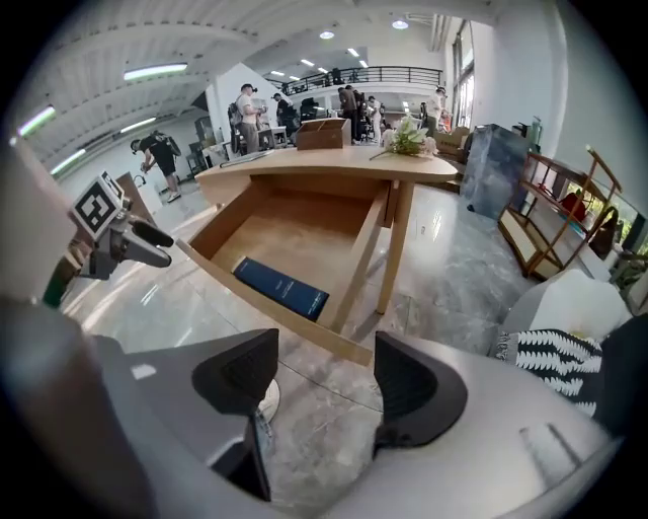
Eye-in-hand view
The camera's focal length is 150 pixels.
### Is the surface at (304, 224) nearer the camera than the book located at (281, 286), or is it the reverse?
the book located at (281, 286)

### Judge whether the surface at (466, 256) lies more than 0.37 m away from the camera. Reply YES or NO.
YES

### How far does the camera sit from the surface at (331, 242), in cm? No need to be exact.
approximately 28 cm

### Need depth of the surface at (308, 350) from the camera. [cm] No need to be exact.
approximately 42 cm

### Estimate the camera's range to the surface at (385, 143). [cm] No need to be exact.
approximately 42 cm

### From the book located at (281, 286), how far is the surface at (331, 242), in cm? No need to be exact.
approximately 12 cm

